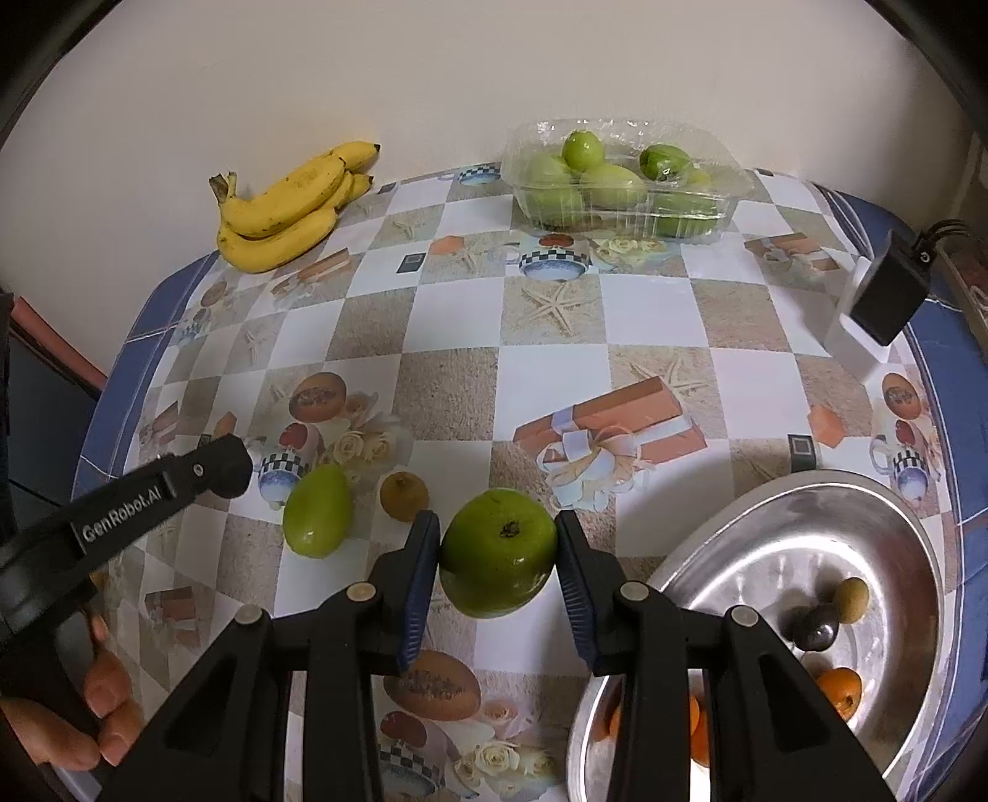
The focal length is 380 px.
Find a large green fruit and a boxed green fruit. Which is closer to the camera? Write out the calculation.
Large green fruit: at (499, 544), depth ≈ 9.9 cm
Boxed green fruit: at (609, 168), depth ≈ 23.6 cm
Compare the depths: 9.9 < 23.6
Answer: large green fruit
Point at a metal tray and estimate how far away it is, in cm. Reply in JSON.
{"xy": [777, 553], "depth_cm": 14.4}
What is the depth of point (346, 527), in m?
0.191
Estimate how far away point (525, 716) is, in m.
0.143
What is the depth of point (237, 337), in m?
0.305
